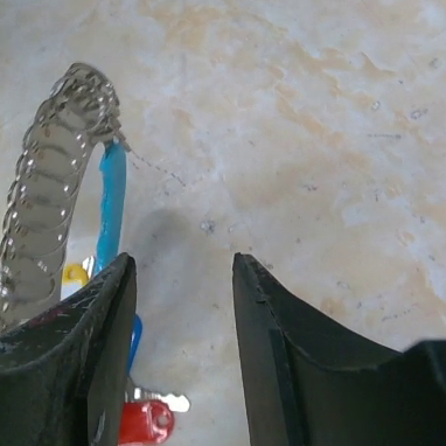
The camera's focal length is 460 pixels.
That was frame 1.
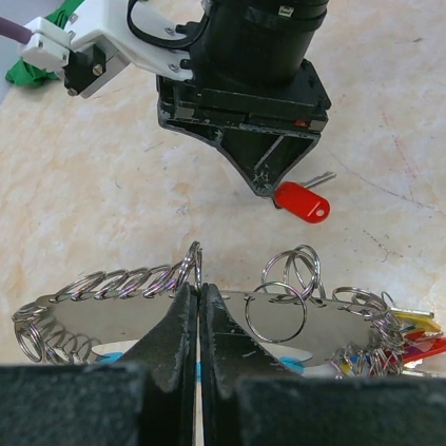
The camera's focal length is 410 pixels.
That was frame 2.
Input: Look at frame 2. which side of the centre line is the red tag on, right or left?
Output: right
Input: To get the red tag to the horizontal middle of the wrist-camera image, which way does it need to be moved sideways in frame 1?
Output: right
